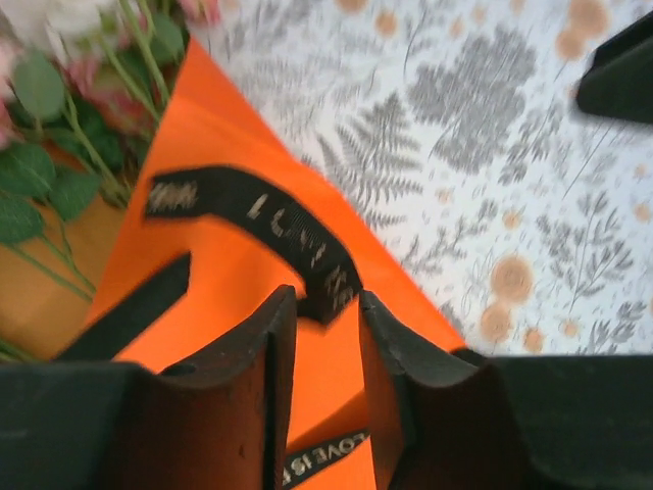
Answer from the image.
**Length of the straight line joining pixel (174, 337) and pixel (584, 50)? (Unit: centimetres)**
45.1 centimeters.

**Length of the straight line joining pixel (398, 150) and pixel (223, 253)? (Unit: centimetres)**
17.4 centimeters.

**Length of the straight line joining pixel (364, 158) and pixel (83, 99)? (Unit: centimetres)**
21.2 centimeters.

